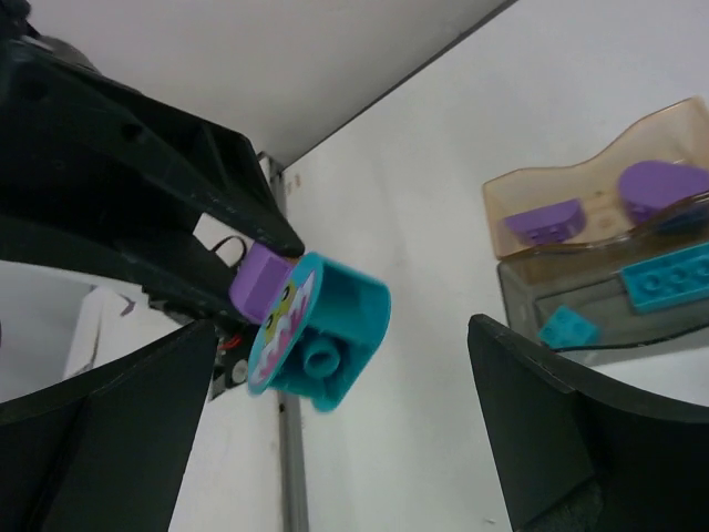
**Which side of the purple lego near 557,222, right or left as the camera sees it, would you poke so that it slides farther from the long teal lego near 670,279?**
right

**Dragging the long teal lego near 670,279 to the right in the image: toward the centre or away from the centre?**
away from the centre

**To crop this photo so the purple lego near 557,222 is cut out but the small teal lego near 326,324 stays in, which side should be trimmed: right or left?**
right

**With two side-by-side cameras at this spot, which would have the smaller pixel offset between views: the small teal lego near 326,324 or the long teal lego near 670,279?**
the long teal lego

